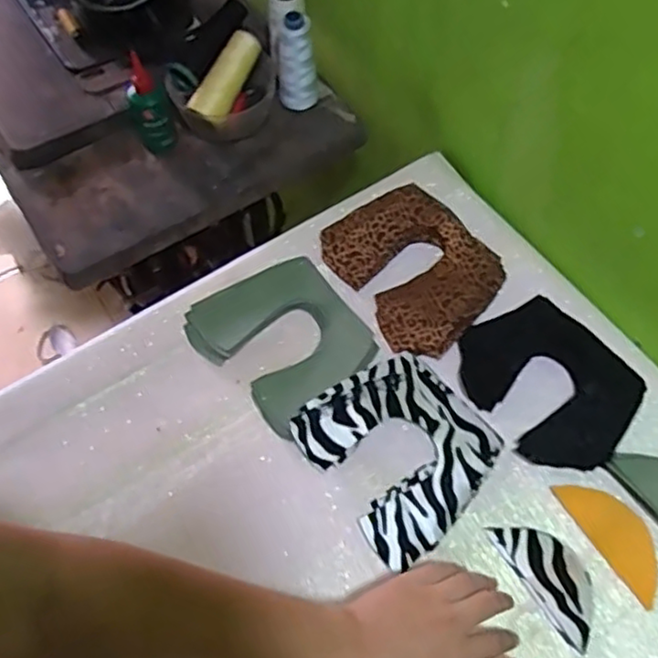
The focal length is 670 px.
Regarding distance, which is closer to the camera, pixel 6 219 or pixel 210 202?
pixel 210 202

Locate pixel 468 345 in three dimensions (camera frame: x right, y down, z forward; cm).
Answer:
(13.3, 1.6, 63.7)

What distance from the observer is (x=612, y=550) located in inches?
21.57

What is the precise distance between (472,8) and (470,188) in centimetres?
18.6

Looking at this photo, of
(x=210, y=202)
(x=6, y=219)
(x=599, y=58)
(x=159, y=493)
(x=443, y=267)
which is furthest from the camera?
(x=6, y=219)

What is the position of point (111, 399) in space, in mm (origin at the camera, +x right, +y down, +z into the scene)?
(-201, 66, 618)

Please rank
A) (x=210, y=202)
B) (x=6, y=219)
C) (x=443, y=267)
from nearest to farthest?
(x=443, y=267) < (x=210, y=202) < (x=6, y=219)

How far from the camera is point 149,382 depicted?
0.625 meters

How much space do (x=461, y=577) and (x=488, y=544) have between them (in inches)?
2.92

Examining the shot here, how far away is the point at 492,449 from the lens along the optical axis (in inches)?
23.19

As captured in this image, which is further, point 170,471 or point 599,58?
point 170,471

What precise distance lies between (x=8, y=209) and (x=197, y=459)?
1075mm

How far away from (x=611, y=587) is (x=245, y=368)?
365 mm

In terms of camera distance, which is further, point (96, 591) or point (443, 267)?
point (443, 267)

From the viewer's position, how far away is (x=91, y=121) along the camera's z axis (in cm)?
78.2

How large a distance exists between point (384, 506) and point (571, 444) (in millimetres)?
175

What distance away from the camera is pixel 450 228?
67.9cm

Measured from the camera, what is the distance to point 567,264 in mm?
686

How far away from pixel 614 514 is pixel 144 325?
0.455 meters

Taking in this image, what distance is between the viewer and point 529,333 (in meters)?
0.620

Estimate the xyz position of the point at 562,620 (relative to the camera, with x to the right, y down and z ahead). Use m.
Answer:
(0.183, 0.228, 0.521)

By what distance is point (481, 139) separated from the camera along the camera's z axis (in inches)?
28.76

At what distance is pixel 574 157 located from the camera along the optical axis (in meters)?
0.616
